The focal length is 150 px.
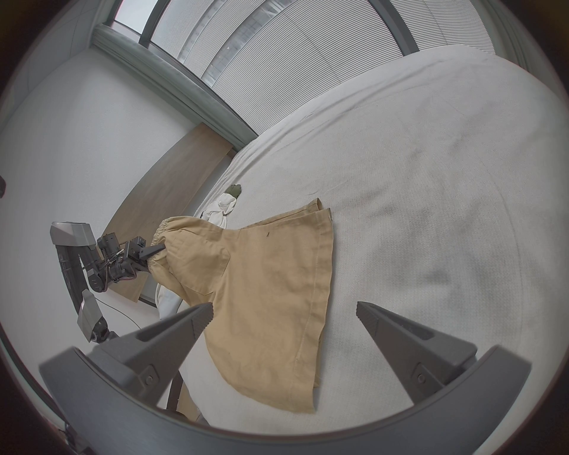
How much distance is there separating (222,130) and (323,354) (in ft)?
5.17

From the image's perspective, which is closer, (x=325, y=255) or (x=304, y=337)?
(x=304, y=337)

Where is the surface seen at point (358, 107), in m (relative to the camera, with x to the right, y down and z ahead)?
(0.207, -0.335, 0.330)

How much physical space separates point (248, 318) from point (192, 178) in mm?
1187

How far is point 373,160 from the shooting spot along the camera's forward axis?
0.666 ft

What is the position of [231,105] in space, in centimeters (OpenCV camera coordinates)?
(-46.6, -107.7, 108.8)

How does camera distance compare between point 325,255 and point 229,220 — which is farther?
point 229,220

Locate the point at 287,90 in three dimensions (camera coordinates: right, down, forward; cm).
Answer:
(2.2, -100.2, 88.3)

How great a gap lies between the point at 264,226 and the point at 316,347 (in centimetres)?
22.1

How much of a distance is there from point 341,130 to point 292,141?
21.8 centimetres

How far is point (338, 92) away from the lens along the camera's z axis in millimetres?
551

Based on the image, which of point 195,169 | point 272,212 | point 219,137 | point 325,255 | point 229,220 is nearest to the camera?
point 325,255

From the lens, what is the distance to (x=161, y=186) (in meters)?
0.88

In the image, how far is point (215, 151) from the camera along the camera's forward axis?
1205 millimetres

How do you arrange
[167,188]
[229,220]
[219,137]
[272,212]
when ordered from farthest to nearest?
[219,137] > [167,188] > [229,220] > [272,212]

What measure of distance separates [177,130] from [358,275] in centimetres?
162.2

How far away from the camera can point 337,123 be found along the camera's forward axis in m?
0.35

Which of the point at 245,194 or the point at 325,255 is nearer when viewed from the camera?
the point at 325,255

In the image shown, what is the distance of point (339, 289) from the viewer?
147 mm

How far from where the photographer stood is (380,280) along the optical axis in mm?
122

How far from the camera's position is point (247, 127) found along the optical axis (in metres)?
1.17

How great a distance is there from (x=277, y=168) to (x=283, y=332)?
416mm

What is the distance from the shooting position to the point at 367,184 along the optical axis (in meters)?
0.19
